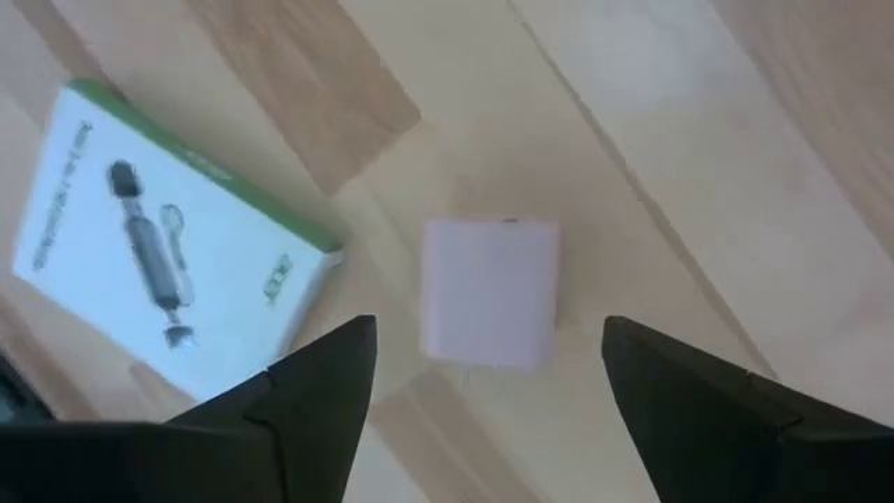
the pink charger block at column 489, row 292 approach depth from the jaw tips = 2.8 cm
